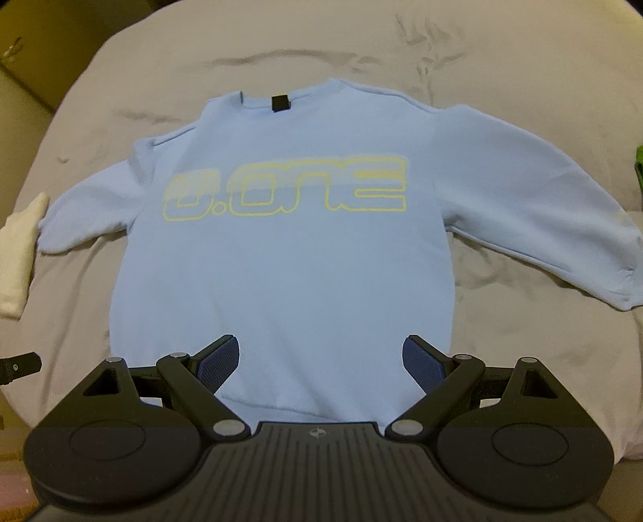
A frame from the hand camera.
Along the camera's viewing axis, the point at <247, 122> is 0.462 m out.
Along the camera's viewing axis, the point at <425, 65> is 0.397 m out.
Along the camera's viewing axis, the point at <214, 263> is 0.380 m out.
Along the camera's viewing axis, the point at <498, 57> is 0.334 m out.
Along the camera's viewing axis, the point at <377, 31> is 0.456 m out.
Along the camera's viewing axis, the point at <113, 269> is 0.445 m out.
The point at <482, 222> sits 0.315 m from the camera.
